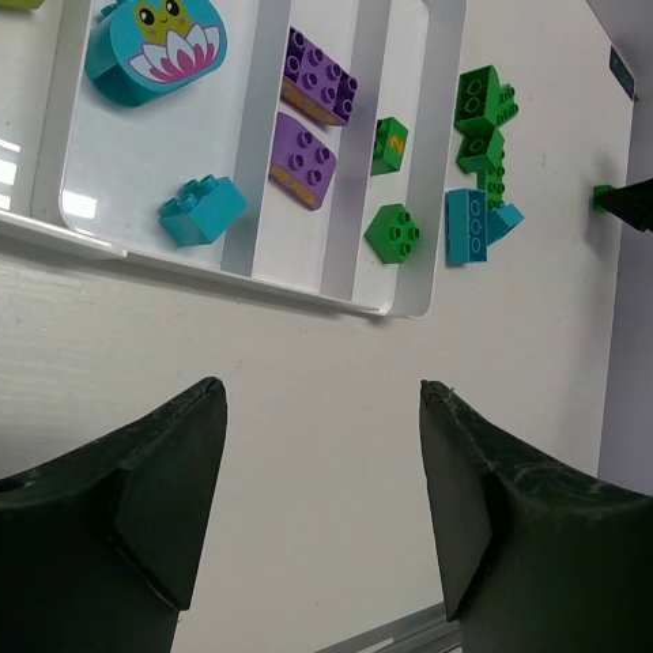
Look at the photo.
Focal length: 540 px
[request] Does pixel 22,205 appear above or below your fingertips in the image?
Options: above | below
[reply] above
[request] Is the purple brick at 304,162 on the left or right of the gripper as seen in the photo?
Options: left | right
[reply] left
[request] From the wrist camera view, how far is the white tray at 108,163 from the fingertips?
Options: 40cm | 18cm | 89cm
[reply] 18cm
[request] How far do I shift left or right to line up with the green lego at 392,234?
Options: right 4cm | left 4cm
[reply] right 4cm
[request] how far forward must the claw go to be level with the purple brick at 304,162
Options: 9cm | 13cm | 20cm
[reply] 20cm
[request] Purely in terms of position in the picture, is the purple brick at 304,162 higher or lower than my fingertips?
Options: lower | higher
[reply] higher
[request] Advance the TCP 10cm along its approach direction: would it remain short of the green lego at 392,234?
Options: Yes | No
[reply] Yes
